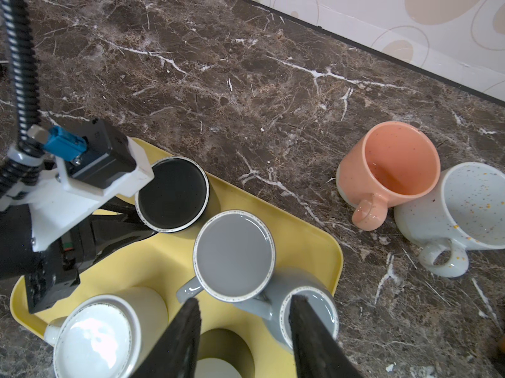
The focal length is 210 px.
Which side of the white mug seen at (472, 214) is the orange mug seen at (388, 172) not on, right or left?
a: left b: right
b
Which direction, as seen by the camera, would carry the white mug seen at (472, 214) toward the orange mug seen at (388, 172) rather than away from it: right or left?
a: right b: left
b
